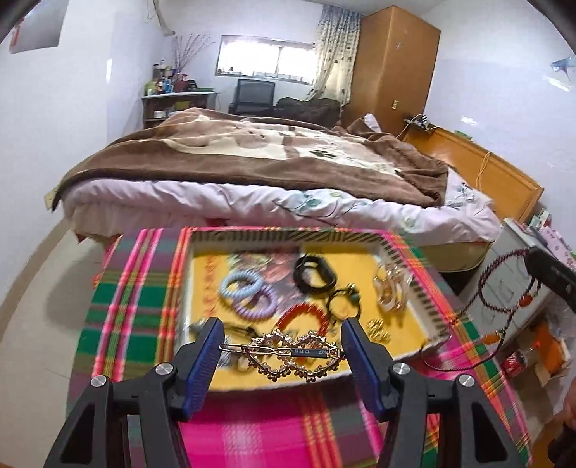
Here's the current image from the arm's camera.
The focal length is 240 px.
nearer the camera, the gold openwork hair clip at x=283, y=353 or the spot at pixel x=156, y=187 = gold openwork hair clip at x=283, y=353
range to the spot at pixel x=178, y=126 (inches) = 37.3
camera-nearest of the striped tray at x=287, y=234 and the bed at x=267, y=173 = striped tray
